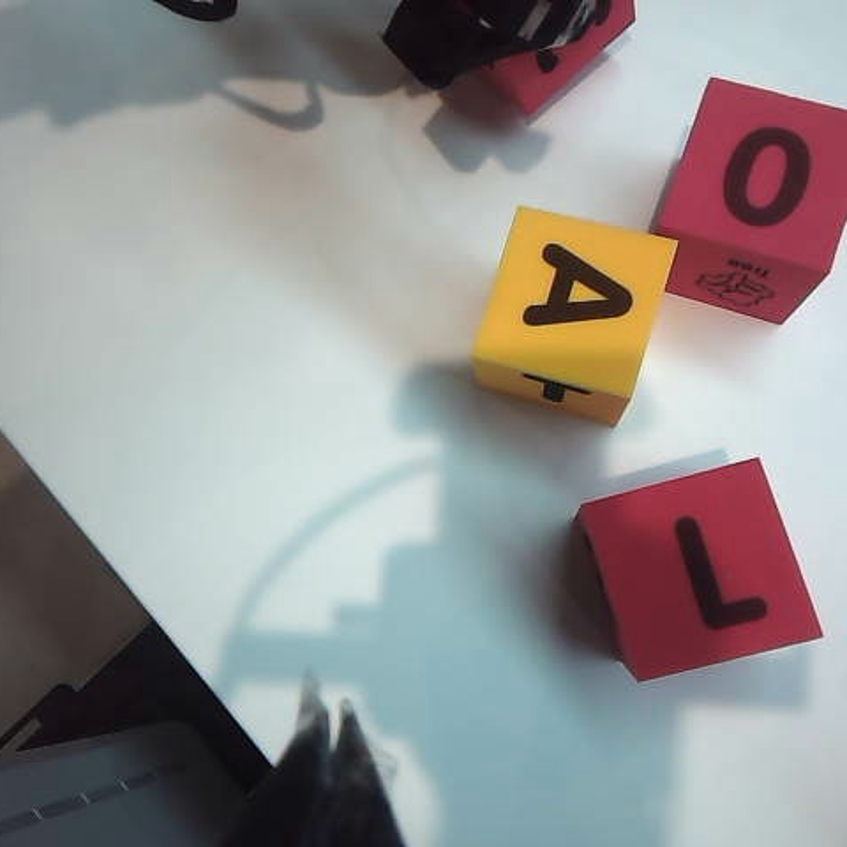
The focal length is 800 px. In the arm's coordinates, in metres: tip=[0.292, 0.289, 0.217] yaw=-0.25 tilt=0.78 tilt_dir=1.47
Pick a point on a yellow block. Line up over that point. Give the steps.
Yellow block: at (579, 283)
Going straight down, the gripper lands at: (468, 648)
Offset right in the image: about 0.038 m
Offset up in the image: about 0.109 m
Image right, in the arm's axes = (cos(yaw), sin(yaw)) = (cos(-0.25), sin(-0.25)) = (0.969, -0.247)
Image up, in the arm's axes = (-sin(yaw), cos(yaw)) = (0.247, 0.969)
Move = offset right * image right + offset up * image up = 0.038 * (0.969, -0.247) + 0.109 * (0.247, 0.969) = (0.064, 0.096) m
New position = tip + move = (0.292, 0.289) + (0.064, 0.096) = (0.356, 0.385) m
Length of the move = sqrt(0.064^2 + 0.096^2) = 0.115 m
Lined up to begin with (within 0.02 m)? 0.115 >= 0.02, so no
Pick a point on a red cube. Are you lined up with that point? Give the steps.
Red cube: at (697, 563)
Going straight down, the gripper lands at: (468, 648)
Offset right in the image: about 0.068 m
Offset up in the image: about 0.027 m
Image right, in the arm's axes = (cos(yaw), sin(yaw)) = (cos(-0.25), sin(-0.25)) = (0.969, -0.247)
Image up, in the arm's axes = (-sin(yaw), cos(yaw)) = (0.247, 0.969)
Move = offset right * image right + offset up * image up = 0.068 * (0.969, -0.247) + 0.027 * (0.247, 0.969) = (0.073, 0.009) m
New position = tip + move = (0.292, 0.289) + (0.073, 0.009) = (0.365, 0.298) m
Length of the move = sqrt(0.073^2 + 0.009^2) = 0.074 m
Lined up (within 0.02 m)? 0.074 >= 0.02, so no
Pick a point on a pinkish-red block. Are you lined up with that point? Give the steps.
Pinkish-red block: at (756, 207)
Going straight down, the gripper lands at: (468, 648)
Offset right in the image: about 0.090 m
Offset up in the image: about 0.130 m
Image right, in the arm's axes = (cos(yaw), sin(yaw)) = (cos(-0.25), sin(-0.25)) = (0.969, -0.247)
Image up, in the arm's axes = (-sin(yaw), cos(yaw)) = (0.247, 0.969)
Move = offset right * image right + offset up * image up = 0.090 * (0.969, -0.247) + 0.130 * (0.247, 0.969) = (0.119, 0.104) m
New position = tip + move = (0.292, 0.289) + (0.119, 0.104) = (0.411, 0.393) m
Length of the move = sqrt(0.119^2 + 0.104^2) = 0.158 m
Lined up (within 0.02 m)? 0.158 >= 0.02, so no
